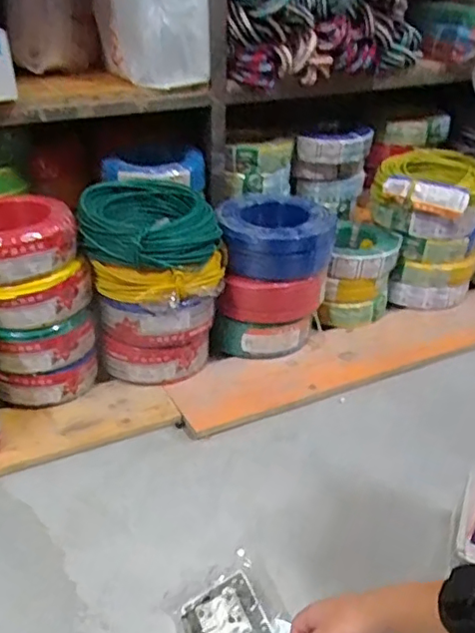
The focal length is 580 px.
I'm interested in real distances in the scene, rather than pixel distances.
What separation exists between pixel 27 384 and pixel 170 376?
248 millimetres

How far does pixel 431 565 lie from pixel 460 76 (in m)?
0.939

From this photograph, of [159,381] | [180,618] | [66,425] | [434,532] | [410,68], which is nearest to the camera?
[180,618]

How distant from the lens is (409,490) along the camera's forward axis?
0.884 meters

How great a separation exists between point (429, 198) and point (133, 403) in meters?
0.692

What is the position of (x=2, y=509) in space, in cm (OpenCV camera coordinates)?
(-33.4, 27.5, 78.7)

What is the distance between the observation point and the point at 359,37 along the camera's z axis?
3.558 feet

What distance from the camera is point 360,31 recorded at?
3.540 feet

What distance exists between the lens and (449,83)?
1.256 meters

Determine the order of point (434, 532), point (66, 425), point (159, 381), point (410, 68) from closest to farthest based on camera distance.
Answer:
point (434, 532) → point (66, 425) → point (159, 381) → point (410, 68)

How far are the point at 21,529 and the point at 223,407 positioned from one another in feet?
1.288

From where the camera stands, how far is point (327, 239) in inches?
42.46

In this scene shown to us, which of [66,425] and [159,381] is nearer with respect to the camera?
[66,425]

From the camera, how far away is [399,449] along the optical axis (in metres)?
0.941

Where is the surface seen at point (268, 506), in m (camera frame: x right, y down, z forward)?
(0.046, 0.278, 0.832)

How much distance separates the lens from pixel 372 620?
1.442ft

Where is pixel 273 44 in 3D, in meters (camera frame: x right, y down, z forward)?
(0.059, -0.457, 1.042)

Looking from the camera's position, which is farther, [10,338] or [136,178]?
[136,178]

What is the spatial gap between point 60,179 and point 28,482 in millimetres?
623

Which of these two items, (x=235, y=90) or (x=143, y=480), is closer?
(x=143, y=480)

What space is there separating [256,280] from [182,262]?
0.169 metres

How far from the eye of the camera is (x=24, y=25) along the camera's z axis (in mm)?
1053

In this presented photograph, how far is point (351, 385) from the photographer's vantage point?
1057mm
